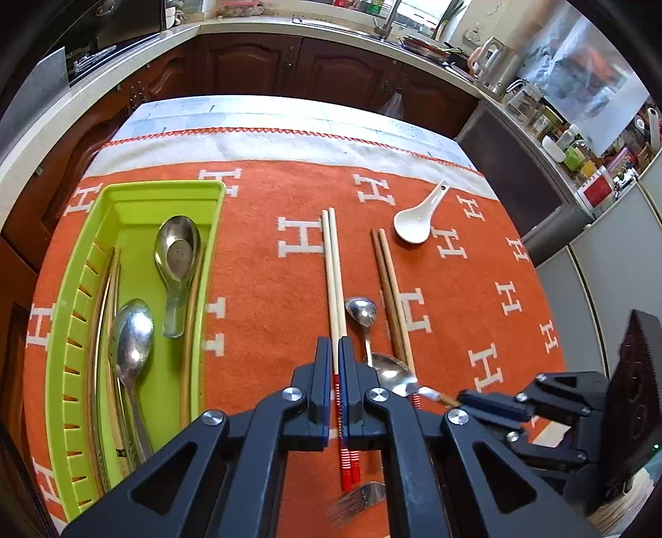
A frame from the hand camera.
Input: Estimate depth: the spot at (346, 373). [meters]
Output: 0.091 meters, roughly.
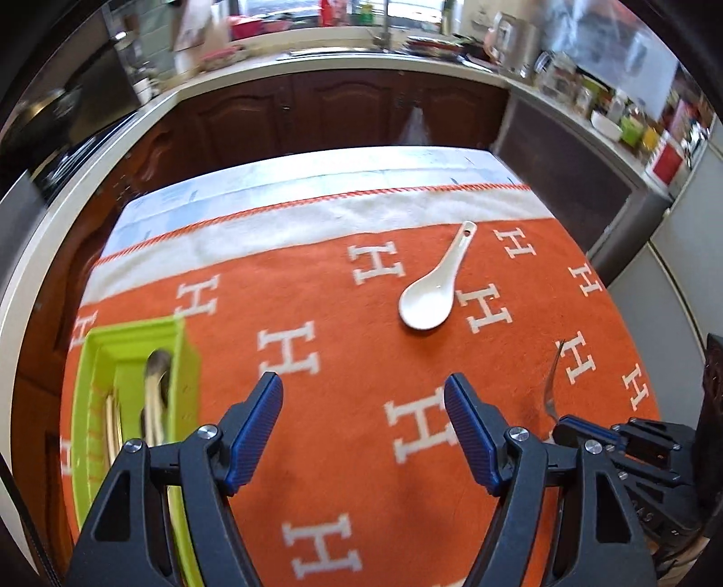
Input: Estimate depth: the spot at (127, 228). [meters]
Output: 0.292 meters, roughly.
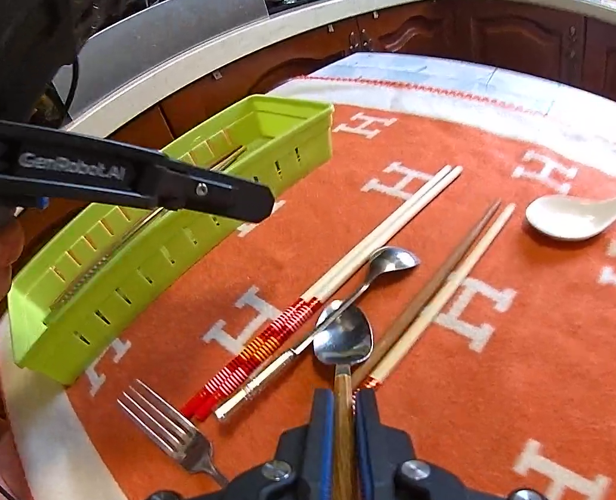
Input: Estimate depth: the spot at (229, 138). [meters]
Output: 0.349 meters, roughly.
